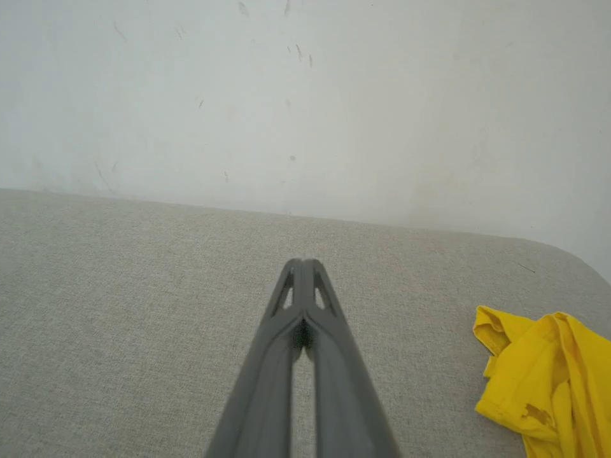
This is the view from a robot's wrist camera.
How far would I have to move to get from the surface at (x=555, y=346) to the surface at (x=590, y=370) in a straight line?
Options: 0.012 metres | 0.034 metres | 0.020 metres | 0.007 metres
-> 0.034 metres
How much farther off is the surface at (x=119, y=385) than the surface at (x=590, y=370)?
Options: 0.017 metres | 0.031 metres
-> 0.031 metres
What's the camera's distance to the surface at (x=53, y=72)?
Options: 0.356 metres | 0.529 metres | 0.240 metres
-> 0.529 metres
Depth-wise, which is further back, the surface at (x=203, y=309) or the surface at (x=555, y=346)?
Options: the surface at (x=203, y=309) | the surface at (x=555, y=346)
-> the surface at (x=203, y=309)
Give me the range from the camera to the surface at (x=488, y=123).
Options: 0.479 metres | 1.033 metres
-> 0.479 metres
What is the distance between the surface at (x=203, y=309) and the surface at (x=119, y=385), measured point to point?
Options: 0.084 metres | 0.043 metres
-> 0.084 metres
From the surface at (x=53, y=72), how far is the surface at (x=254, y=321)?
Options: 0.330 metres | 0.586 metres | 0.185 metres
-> 0.586 metres
